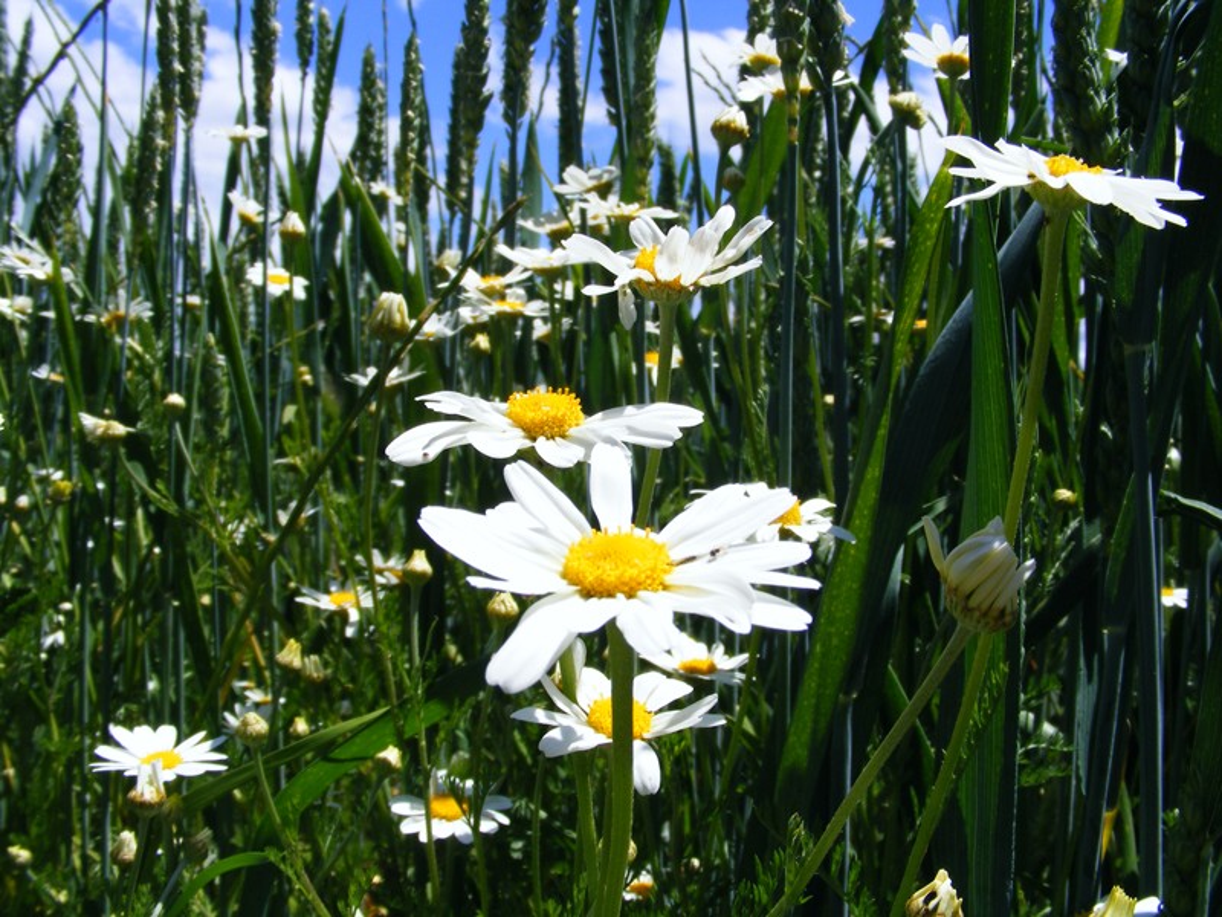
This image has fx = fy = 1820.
Q1. Along its longest axis, how long is the white daisy flower at (619, 563)? A rough figure will do.
A1. Approx. 0.03 meters.

Q2. Let me know the depth of the white daisy flower at (619, 563). A rough figure will do.
A2. Approx. 0.16 meters.

